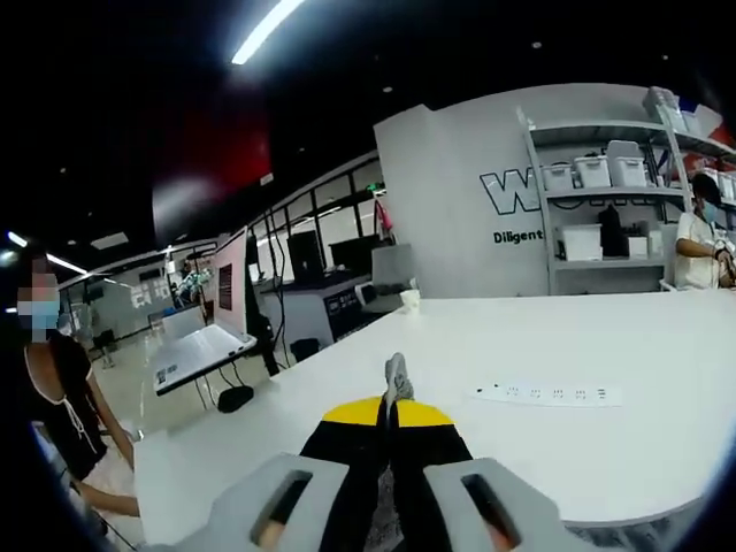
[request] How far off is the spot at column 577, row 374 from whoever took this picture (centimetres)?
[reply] 31.3 cm.
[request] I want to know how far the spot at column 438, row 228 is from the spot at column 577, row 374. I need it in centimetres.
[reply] 237.1 cm.
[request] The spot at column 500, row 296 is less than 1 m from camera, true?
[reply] No.
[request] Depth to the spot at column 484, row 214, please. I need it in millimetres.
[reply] 2287 mm.
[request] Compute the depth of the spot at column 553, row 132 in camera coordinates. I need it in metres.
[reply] 1.292 m.
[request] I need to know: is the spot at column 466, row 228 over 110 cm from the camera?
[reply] Yes.
